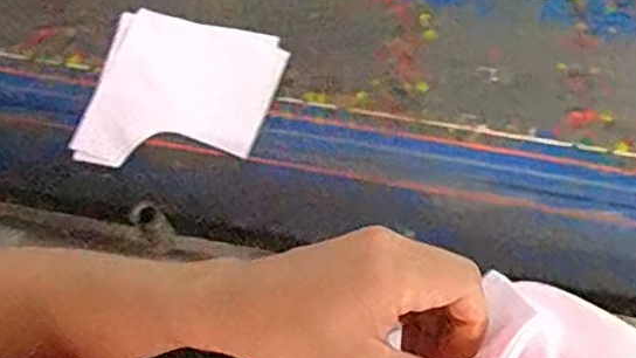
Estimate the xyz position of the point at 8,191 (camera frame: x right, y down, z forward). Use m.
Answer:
(-0.271, 0.010, 0.617)

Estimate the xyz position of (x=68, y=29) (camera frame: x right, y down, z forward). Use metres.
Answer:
(-0.239, -0.143, 0.671)

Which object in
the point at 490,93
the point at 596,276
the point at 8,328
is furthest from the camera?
the point at 490,93

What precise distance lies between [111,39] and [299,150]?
0.21 m

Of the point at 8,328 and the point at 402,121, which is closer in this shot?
the point at 8,328

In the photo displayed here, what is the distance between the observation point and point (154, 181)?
2.041 feet

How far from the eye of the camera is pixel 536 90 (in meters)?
0.65

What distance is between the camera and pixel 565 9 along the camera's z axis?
0.68m

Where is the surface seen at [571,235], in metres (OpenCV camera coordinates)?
(0.207, 0.046, 0.597)

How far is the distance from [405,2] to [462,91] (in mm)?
110

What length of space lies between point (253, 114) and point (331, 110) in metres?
0.07

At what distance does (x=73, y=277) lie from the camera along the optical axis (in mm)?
391

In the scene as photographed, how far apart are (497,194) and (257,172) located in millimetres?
204

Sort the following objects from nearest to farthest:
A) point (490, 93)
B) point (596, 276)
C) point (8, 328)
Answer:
point (8, 328)
point (596, 276)
point (490, 93)

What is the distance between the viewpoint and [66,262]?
39.6 centimetres

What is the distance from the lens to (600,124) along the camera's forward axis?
0.64m

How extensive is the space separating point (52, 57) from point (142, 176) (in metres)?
0.15

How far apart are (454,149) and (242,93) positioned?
193mm

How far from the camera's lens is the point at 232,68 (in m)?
0.64

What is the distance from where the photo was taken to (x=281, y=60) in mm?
654

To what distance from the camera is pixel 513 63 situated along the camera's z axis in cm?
65.6
